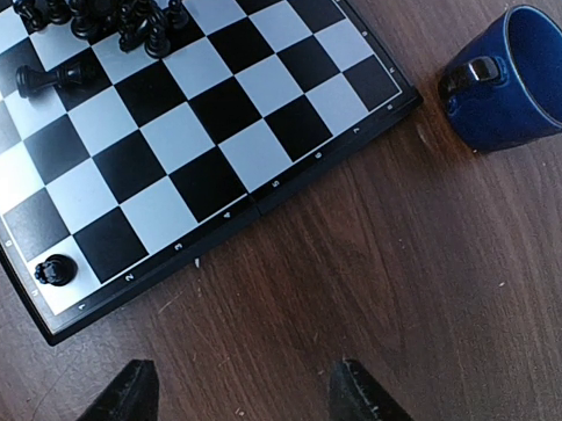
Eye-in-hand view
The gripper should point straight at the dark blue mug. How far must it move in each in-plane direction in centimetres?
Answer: Pointing the fingers straight at the dark blue mug calls for a shift of 16.2 centimetres right and 5.6 centimetres up.
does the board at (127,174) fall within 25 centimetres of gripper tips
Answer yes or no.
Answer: Yes
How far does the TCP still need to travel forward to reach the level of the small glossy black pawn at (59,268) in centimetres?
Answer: In the pointing direction, the distance still to close between the jaws and the small glossy black pawn at (59,268) is 9.3 centimetres.
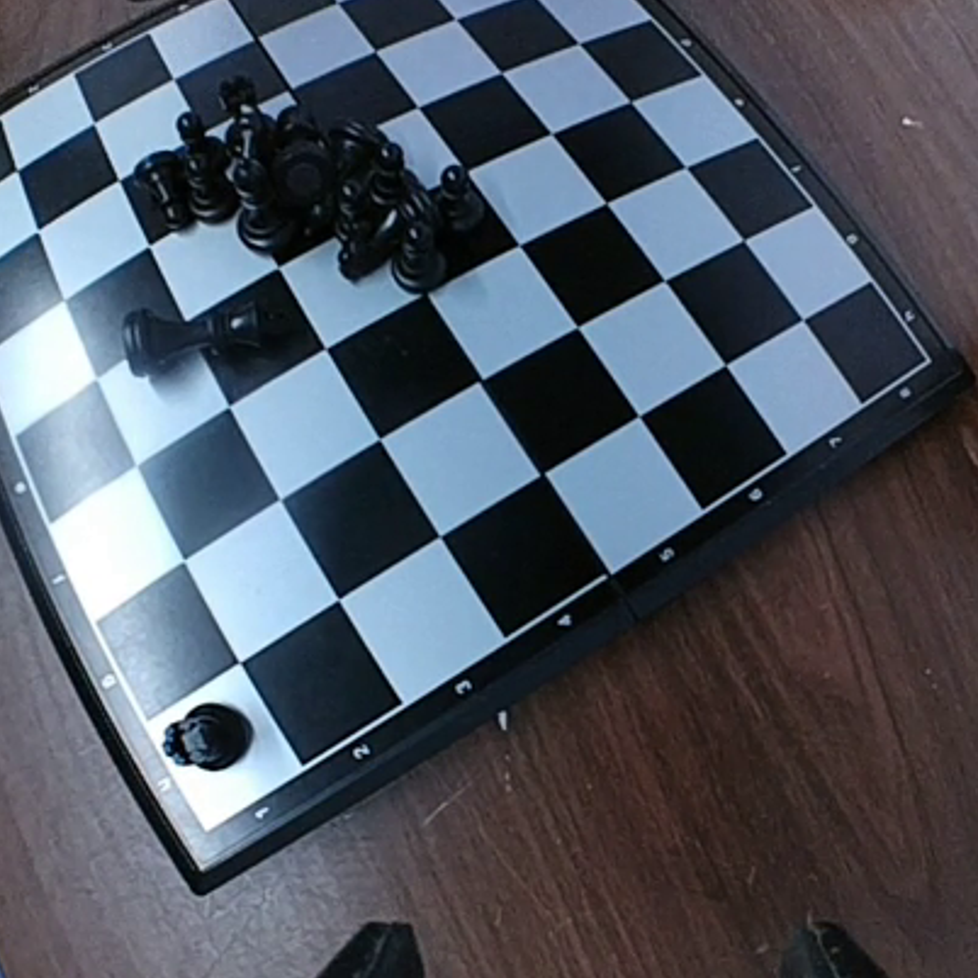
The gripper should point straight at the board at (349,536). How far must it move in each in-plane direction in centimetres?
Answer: Pointing the fingers straight at the board calls for a shift of 6.5 centimetres left and 0.0 centimetres up.
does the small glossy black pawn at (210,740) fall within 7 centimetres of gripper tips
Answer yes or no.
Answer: No
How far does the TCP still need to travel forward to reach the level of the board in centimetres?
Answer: In the pointing direction, the distance still to close between the jaws and the board is 13.0 centimetres.
